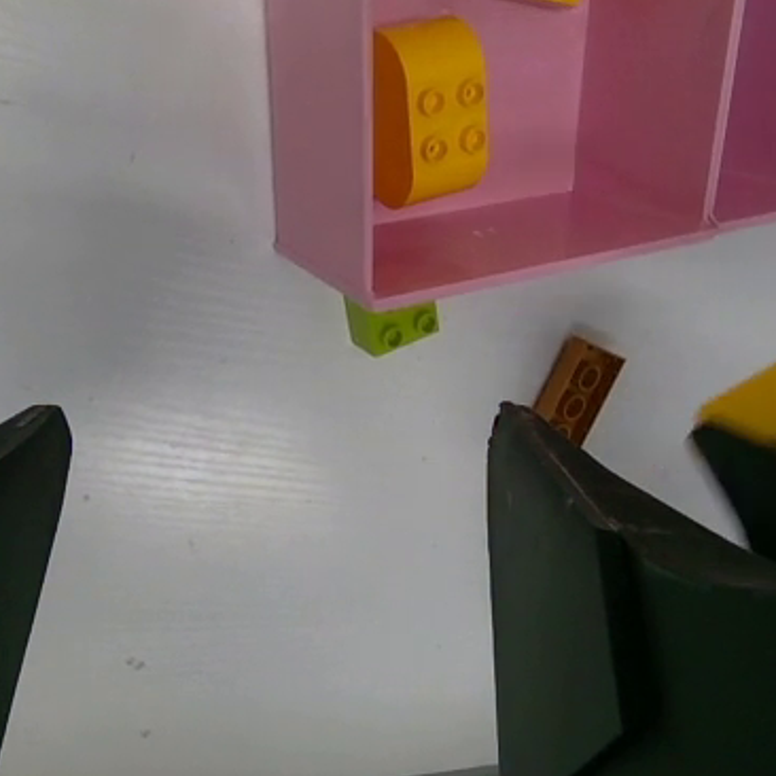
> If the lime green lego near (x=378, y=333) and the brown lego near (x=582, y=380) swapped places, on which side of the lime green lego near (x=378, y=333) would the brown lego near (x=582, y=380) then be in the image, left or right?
left
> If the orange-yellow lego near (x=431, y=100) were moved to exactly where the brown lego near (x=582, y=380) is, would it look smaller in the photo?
yes
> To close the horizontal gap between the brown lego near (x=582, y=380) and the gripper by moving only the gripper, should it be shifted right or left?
right
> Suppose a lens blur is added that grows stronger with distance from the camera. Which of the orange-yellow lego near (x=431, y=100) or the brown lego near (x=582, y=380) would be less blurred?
the orange-yellow lego
